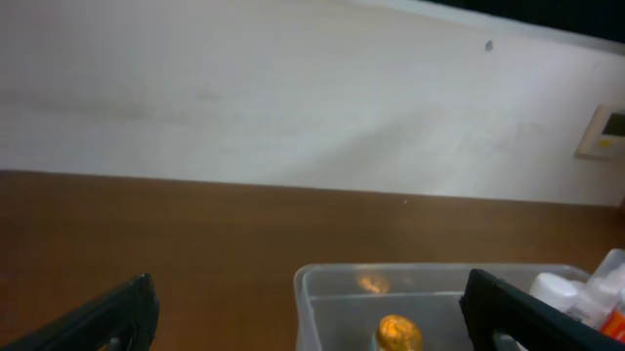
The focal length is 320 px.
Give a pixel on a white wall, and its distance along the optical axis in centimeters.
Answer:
(312, 97), 59.9 centimeters

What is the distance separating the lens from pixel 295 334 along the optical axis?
0.324m

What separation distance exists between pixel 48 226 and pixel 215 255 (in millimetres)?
228

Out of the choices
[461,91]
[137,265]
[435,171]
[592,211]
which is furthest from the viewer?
[592,211]

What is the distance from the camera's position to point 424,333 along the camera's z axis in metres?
0.332

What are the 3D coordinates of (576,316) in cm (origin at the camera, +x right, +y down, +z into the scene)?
(22.9, 12.2, 27.4)

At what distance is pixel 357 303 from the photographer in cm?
29.5

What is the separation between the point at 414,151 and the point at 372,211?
17.4 centimetres

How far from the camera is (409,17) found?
57.8cm

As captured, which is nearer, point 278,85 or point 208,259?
point 208,259

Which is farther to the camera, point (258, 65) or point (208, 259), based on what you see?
point (258, 65)

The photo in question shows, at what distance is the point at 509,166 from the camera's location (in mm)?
755

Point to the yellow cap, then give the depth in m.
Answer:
(399, 334), 0.274 m

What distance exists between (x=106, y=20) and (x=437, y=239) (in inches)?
25.62

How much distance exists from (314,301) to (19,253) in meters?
0.356

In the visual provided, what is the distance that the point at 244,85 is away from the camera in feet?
1.856

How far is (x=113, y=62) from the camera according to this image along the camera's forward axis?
51.2 cm

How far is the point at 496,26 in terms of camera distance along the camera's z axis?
0.616 m

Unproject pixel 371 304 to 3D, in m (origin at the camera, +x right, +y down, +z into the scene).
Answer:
(0.055, 0.122, 0.300)
